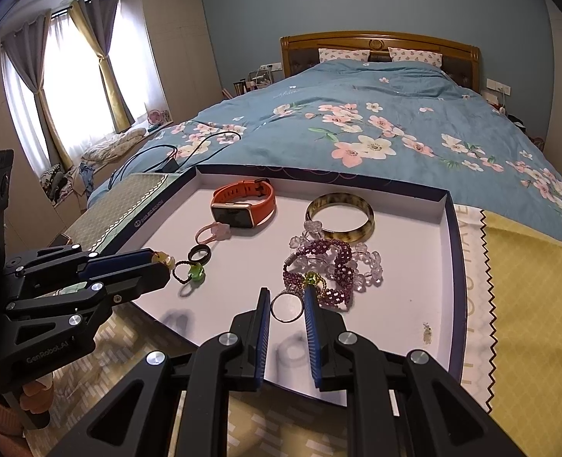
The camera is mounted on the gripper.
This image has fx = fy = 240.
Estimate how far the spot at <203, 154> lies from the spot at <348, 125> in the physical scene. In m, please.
It comes to 0.448 m.
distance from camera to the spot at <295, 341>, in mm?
Roughly 137 mm from the viewpoint.
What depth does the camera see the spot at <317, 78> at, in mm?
I'd estimate 1369 mm.
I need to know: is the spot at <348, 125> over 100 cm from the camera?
no
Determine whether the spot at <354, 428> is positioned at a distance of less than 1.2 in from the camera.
no
